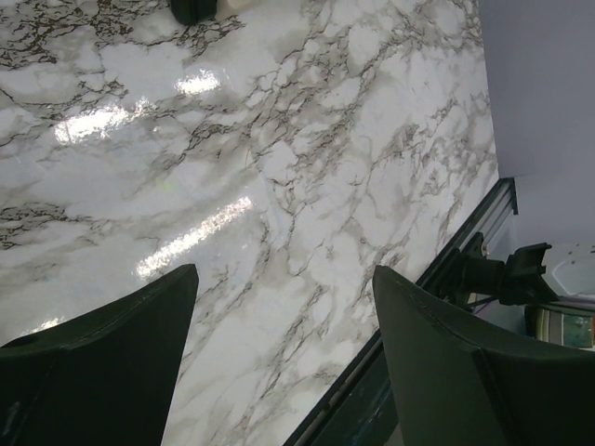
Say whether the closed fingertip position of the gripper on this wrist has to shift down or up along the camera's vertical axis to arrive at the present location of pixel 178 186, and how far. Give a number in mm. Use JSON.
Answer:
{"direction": "up", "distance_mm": 50}

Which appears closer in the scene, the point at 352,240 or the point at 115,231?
the point at 115,231

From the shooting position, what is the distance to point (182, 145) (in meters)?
0.274

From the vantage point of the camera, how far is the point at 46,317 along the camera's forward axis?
0.219 metres

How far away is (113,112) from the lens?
0.239 meters

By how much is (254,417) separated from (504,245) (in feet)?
2.327

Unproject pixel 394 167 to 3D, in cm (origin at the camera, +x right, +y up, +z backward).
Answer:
(12.5, 7.9, -48.1)

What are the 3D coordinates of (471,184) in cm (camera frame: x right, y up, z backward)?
(31.7, 7.9, -66.9)

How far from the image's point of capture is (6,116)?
0.657ft

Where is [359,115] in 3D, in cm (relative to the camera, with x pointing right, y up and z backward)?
(6.9, 13.0, -42.2)

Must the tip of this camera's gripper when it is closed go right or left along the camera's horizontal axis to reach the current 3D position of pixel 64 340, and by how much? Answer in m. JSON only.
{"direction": "left", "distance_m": 0.042}

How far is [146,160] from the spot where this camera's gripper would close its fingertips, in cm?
16.2

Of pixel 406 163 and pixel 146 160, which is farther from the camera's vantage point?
pixel 406 163

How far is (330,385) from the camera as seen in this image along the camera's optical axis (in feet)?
1.360

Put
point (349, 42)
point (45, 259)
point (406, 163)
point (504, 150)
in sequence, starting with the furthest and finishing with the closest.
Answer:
point (504, 150) → point (406, 163) → point (349, 42) → point (45, 259)

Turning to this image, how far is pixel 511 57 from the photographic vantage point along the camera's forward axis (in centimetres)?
68.9

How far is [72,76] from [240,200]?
145 mm

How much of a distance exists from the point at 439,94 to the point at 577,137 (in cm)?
34.9

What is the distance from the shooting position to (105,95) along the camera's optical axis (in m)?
0.235

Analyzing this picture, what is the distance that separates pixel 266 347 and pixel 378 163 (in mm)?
259

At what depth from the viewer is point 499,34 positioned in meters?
0.681

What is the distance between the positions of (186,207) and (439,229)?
1.429 feet

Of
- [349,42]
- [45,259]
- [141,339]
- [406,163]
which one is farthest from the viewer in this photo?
[406,163]

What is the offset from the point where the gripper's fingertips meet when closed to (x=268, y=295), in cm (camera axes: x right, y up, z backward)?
(-2.3, -4.5, -19.2)

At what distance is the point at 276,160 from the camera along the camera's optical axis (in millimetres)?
339

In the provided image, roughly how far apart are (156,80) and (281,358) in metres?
0.268

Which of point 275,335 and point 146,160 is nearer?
point 146,160
